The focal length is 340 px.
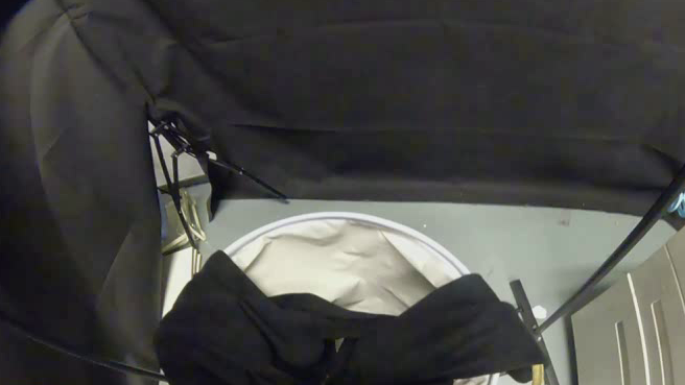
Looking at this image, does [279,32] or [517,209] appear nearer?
[279,32]

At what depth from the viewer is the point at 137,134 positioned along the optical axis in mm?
802

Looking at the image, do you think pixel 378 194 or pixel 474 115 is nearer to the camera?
pixel 474 115

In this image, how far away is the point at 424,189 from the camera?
41.01 inches

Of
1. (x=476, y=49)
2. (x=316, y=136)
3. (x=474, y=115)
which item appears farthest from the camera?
(x=316, y=136)

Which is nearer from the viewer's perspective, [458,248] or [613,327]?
[613,327]

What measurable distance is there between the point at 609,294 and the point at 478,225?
19.35 inches

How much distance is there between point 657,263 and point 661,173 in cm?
62.1

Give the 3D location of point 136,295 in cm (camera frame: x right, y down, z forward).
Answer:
(-69.1, 32.6, 88.6)

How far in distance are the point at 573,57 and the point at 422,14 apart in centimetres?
35.8

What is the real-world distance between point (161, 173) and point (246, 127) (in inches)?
14.26

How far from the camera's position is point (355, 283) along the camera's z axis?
20.70 inches

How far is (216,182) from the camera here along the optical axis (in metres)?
1.102

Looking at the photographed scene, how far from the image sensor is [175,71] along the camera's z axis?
766 mm

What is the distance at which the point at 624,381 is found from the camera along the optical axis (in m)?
0.377

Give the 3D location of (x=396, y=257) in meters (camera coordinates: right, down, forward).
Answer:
(0.079, 0.108, 0.476)

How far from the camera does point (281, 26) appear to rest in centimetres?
66.5

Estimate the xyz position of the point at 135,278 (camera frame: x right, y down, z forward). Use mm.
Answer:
(-673, 257, 878)

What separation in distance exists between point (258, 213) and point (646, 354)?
121.0cm

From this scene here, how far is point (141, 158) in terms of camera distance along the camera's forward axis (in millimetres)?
832

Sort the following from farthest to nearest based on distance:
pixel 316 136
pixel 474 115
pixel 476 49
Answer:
pixel 316 136 → pixel 474 115 → pixel 476 49

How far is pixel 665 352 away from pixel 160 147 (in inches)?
53.43

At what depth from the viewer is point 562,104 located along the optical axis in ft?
2.266
